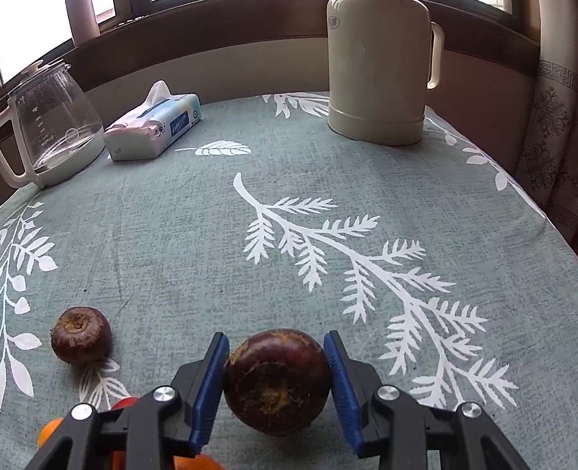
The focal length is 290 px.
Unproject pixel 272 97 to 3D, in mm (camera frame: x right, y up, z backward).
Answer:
(-25, 231, -438)

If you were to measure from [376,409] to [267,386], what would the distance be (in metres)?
0.040

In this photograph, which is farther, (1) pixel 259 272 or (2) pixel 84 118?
(2) pixel 84 118

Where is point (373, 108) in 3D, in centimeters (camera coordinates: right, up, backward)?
(9.5, 14.3, -28.9)

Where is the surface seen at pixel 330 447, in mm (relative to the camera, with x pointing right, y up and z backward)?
(19, -91, -98)

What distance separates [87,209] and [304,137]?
25.6 centimetres

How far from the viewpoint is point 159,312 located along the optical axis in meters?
0.159

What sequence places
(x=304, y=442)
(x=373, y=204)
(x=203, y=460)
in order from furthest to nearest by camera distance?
(x=373, y=204)
(x=304, y=442)
(x=203, y=460)

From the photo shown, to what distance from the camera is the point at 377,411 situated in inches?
2.60

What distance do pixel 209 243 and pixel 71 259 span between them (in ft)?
0.448

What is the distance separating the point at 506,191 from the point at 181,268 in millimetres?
301

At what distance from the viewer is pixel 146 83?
48.9 centimetres

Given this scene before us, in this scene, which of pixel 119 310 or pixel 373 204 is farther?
pixel 373 204

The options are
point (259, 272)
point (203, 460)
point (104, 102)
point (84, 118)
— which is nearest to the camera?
point (203, 460)

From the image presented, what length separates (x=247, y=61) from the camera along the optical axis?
49.4 cm

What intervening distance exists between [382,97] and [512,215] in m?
0.181

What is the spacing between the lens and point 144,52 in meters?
0.447

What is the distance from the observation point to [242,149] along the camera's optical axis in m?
0.302

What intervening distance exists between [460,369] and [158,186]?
0.288m

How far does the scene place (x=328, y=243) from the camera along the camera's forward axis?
19.1 centimetres

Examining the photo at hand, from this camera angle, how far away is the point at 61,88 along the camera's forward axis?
28.8cm

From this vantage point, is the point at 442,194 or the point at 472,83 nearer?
the point at 442,194

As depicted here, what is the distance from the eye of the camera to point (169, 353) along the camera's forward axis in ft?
0.451
